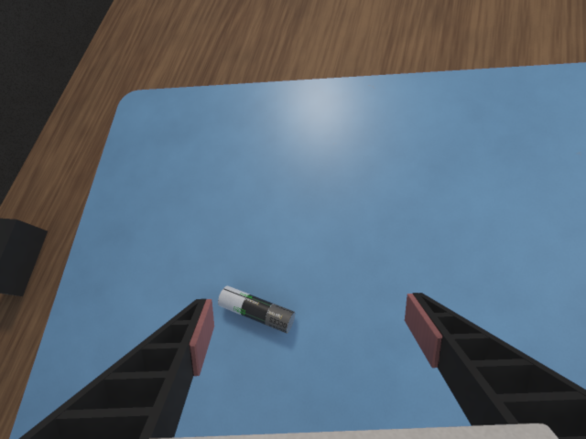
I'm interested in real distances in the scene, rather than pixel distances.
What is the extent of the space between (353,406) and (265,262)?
10.6 centimetres

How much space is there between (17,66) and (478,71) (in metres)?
0.639

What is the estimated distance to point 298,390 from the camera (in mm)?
211

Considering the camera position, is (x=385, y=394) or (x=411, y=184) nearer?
(x=385, y=394)

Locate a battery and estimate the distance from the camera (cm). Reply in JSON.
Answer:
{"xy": [256, 309], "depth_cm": 21.9}

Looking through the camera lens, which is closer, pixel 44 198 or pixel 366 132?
pixel 366 132

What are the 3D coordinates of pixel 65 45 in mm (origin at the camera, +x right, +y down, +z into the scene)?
(-395, -303, 599)

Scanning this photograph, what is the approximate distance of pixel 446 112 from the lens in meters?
0.258

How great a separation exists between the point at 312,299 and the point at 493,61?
9.06 inches

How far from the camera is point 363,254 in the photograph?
0.762ft

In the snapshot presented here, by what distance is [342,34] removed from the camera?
0.308 metres

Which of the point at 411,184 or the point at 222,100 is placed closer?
the point at 411,184

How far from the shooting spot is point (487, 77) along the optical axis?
0.262 meters

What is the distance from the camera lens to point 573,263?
8.12 inches

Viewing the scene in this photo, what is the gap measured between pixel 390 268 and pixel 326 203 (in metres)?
0.064

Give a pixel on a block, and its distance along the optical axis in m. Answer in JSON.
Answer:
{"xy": [18, 254], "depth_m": 0.270}

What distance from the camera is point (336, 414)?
0.202 m

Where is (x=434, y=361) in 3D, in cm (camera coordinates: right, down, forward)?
(4.6, 4.6, 11.2)

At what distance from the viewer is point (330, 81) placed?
0.948 ft
